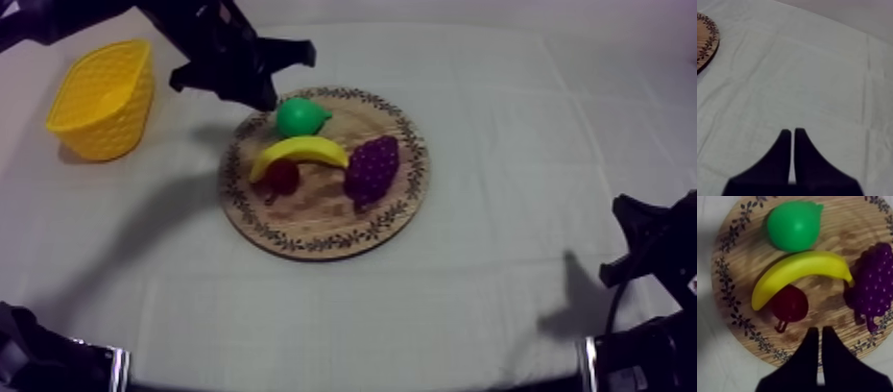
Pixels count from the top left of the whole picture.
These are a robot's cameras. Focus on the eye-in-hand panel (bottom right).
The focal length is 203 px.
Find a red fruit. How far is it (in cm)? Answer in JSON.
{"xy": [790, 303], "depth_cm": 26.3}
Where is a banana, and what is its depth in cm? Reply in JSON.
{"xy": [798, 274], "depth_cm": 26.3}
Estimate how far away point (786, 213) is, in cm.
22.9
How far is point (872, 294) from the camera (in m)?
0.279
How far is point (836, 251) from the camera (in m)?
0.311
